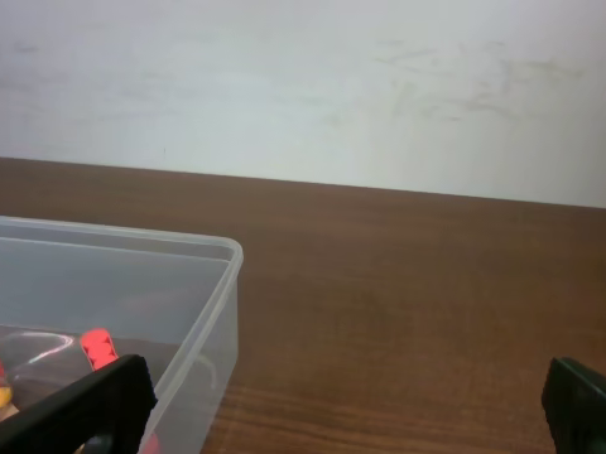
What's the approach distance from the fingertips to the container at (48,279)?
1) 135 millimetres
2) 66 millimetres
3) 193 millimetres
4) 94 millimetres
3
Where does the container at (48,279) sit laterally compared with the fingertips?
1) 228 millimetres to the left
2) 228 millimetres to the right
1
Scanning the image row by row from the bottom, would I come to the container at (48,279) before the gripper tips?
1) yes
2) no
2
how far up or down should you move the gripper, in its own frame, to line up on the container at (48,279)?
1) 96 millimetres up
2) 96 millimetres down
2
